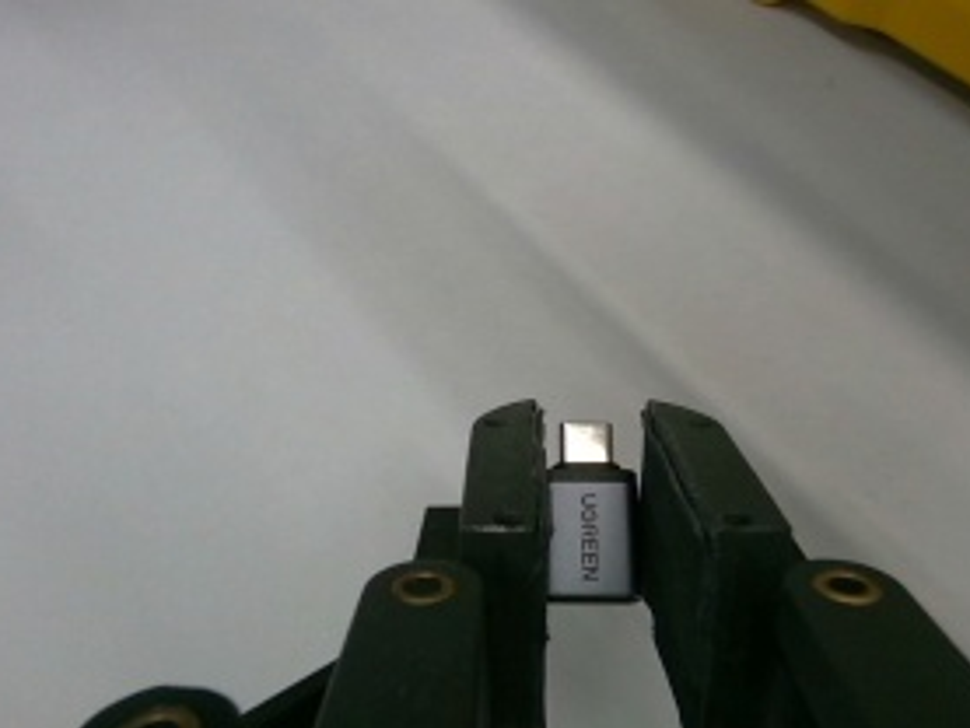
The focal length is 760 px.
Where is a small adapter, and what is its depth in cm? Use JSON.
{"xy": [593, 488], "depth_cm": 8.9}
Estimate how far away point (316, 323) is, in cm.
15.8
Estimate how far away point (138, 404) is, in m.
0.149
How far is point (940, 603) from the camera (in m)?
0.130
